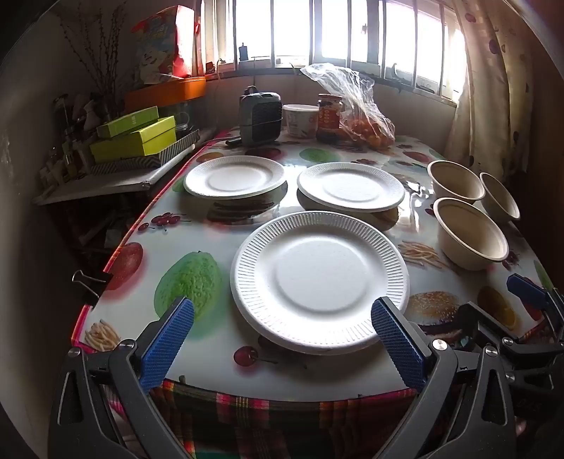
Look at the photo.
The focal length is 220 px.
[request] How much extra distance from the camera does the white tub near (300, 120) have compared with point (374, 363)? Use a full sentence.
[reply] Relative to point (374, 363), the white tub near (300, 120) is further back by 0.393m.
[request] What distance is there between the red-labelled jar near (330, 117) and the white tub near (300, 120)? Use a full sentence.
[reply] The Euclidean distance from the red-labelled jar near (330, 117) to the white tub near (300, 120) measures 0.085m.
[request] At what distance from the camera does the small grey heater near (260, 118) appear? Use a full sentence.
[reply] Along the camera's viewing axis, the small grey heater near (260, 118) is 0.450m out.
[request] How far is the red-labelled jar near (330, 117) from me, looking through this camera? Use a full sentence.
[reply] The range from the camera to the red-labelled jar near (330, 117) is 0.487m.
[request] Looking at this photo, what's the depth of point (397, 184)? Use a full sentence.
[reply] Point (397, 184) lies at roughly 0.313m from the camera.
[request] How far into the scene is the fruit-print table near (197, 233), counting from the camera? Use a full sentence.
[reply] The distance between the lens and the fruit-print table near (197, 233) is 0.261m.
